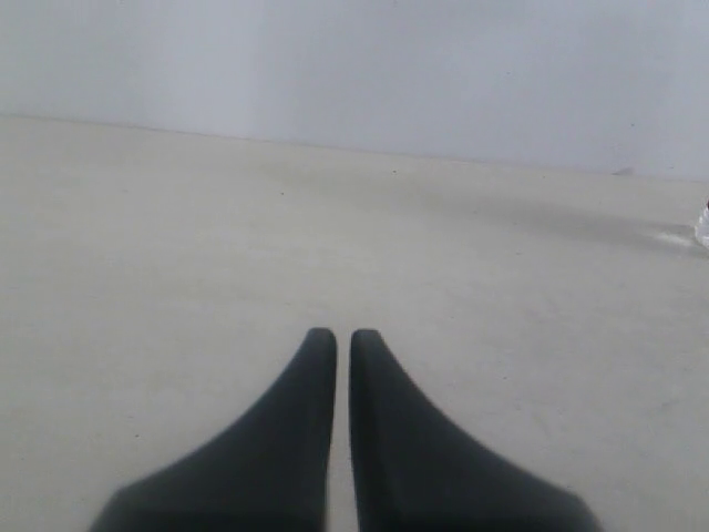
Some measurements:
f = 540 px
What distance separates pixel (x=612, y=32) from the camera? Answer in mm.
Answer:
Looks like 609 millimetres.
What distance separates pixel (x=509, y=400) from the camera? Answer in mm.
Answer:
Looks like 365 millimetres.
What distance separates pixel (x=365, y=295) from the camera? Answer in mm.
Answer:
Looks like 445 millimetres.
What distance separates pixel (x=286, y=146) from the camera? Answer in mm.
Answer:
Looks like 682 millimetres.
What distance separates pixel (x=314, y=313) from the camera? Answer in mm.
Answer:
Looks like 418 millimetres.
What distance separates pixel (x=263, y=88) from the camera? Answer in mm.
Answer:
Looks like 640 millimetres.
